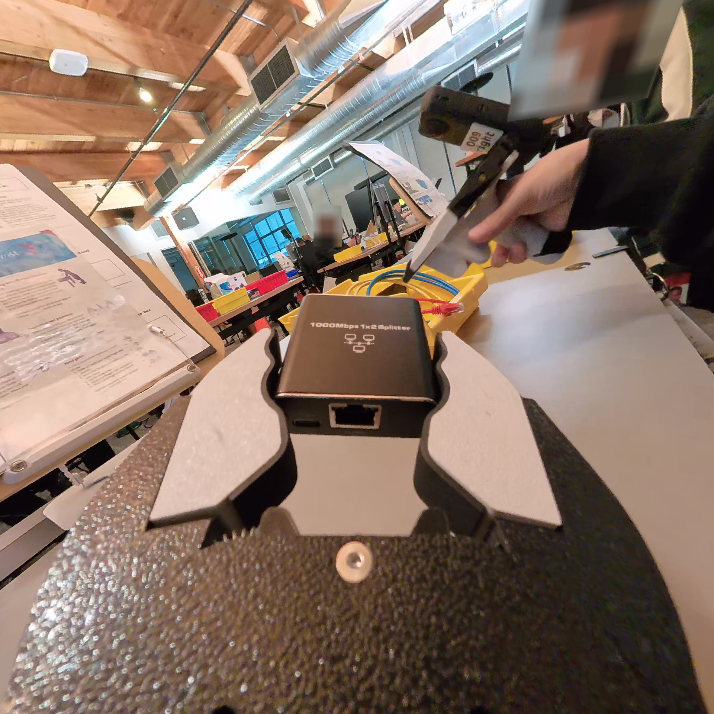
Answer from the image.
1. the depth at point (2, 352)?
0.344 meters.
2. So how far away from us is point (100, 182) in this picture?
4.904 meters.
3. what depth is point (256, 350) at
0.109 meters.
